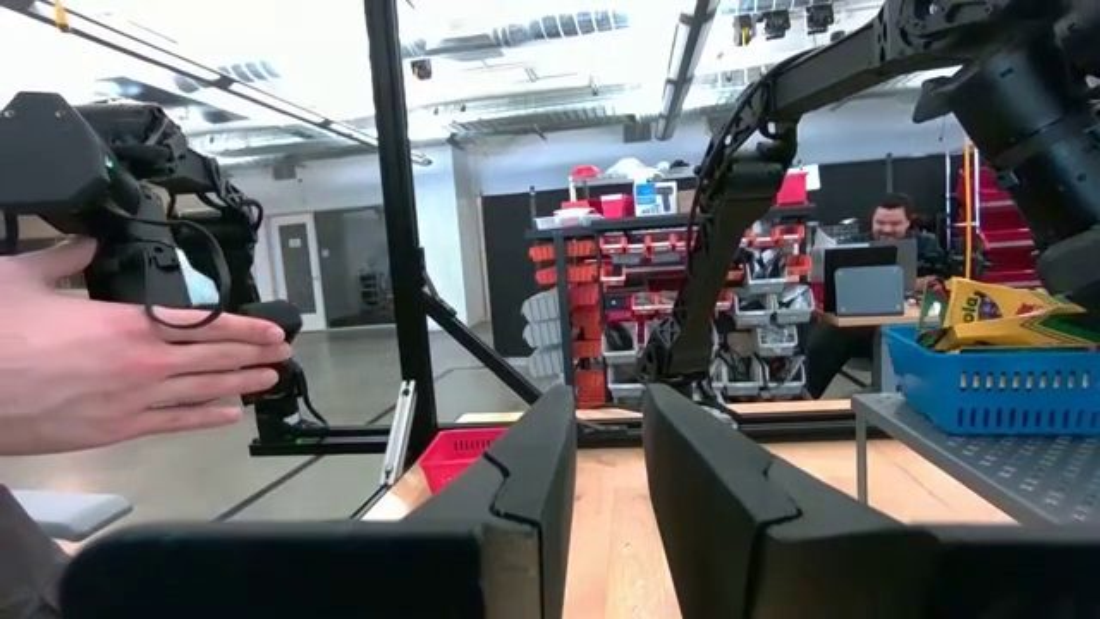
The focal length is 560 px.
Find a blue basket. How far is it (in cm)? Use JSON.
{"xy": [1021, 392], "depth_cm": 34.7}
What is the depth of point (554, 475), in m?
0.069
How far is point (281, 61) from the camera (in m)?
3.837
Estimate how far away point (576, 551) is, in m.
0.517
